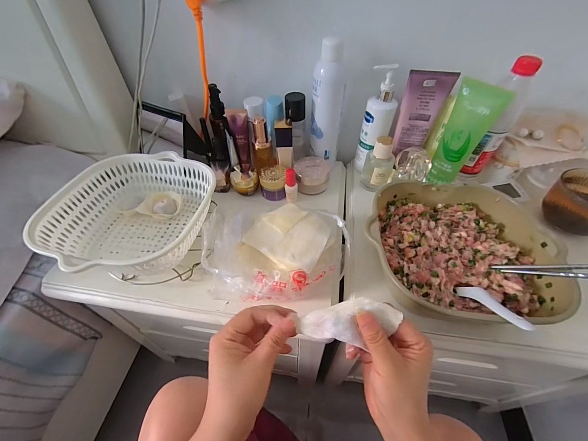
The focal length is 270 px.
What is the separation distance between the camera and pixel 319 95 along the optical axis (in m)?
0.459

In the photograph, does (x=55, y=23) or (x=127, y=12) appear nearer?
(x=55, y=23)

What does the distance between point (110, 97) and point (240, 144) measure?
0.256 metres

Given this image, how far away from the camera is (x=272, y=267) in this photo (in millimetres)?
362

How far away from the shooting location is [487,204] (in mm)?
420

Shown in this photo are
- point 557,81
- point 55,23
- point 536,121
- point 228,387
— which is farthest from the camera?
point 557,81

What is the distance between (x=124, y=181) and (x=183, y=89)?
9.13 inches

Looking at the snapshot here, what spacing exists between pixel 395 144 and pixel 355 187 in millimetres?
108

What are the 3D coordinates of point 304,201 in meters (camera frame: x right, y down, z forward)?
(0.021, -0.038, 0.517)

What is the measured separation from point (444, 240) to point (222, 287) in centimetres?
31.9

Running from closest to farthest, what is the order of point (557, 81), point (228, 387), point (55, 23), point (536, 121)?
point (228, 387)
point (55, 23)
point (536, 121)
point (557, 81)

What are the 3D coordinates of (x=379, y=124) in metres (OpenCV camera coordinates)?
(0.155, -0.174, 0.479)

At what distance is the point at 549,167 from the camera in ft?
1.587

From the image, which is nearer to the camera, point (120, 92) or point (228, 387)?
point (228, 387)

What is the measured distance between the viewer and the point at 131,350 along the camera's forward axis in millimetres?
688

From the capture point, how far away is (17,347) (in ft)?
1.338

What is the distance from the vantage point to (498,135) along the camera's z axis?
0.445 meters

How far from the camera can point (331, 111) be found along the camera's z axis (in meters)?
0.478

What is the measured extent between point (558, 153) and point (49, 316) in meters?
0.903

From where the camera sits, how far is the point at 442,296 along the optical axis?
0.323m

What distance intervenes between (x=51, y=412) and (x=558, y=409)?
0.992 metres

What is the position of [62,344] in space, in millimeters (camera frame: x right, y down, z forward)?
(-414, 222, 475)
